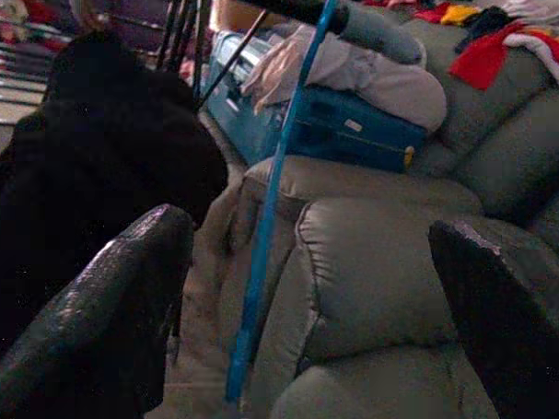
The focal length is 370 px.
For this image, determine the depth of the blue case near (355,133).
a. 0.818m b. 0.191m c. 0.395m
a.
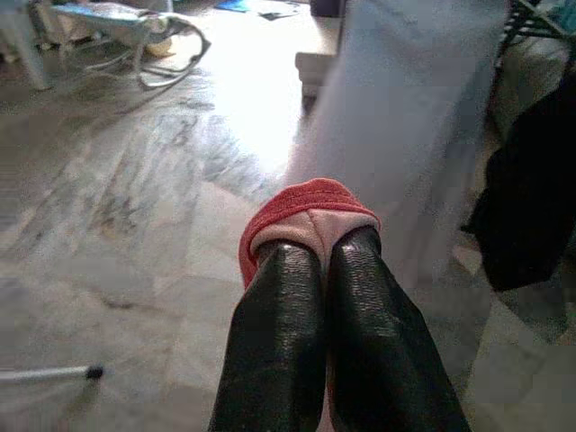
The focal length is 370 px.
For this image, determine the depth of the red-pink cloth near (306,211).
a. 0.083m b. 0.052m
a.
